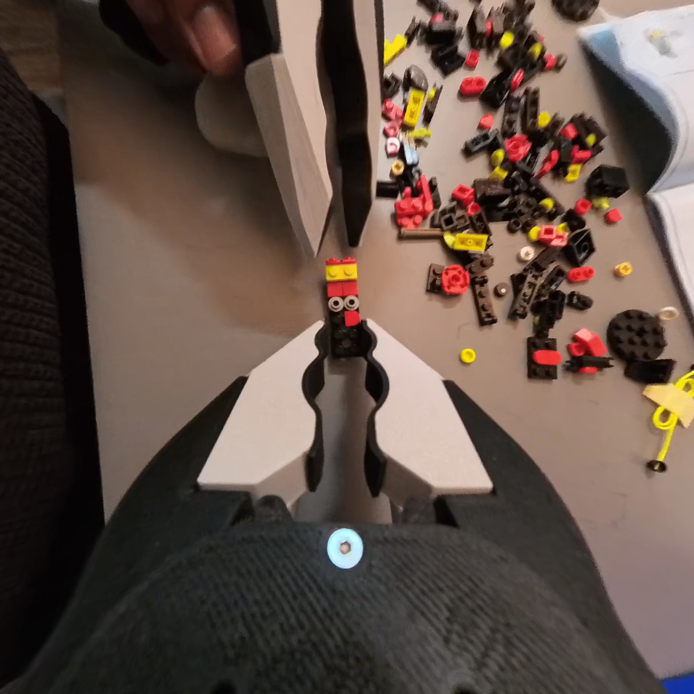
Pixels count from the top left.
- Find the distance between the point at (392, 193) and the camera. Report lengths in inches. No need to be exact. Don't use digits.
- Seven inches.
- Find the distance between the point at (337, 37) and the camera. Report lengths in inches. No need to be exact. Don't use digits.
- Five inches.
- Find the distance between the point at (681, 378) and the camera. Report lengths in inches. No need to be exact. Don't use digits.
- Seven inches.
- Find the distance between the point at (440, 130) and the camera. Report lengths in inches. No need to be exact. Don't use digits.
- Seven inches.
